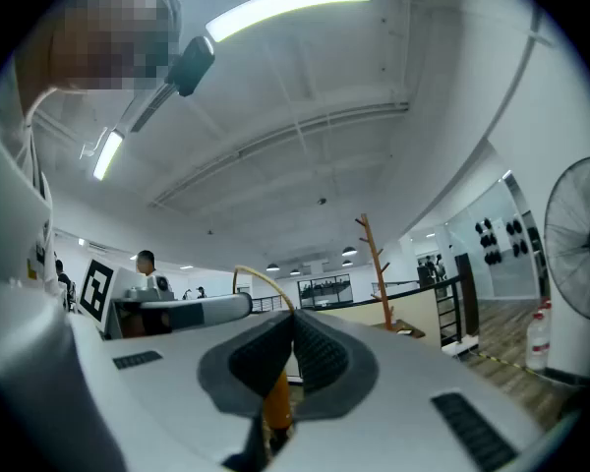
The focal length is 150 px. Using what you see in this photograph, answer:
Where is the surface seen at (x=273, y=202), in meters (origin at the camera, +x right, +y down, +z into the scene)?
(-0.577, -0.926, 3.966)

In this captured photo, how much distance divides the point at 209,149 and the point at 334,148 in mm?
2258

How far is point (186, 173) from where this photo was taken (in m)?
2.340

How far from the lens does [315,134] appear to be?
2.258 metres

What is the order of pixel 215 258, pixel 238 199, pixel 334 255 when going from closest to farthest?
pixel 238 199 → pixel 215 258 → pixel 334 255

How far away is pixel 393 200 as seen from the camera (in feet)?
10.528

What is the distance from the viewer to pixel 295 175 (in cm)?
317.8

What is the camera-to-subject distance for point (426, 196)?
6.391 feet

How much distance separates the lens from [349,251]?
5109 millimetres

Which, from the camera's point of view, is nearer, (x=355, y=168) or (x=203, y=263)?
(x=355, y=168)

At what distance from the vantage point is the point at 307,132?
78.39 inches

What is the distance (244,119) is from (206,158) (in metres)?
0.956

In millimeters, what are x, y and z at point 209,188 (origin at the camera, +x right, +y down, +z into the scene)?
(-2019, -1130, 3153)

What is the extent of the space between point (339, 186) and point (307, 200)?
955mm

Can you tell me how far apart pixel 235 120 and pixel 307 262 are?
674.1 centimetres

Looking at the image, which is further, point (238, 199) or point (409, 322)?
point (238, 199)

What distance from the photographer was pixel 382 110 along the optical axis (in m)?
1.609
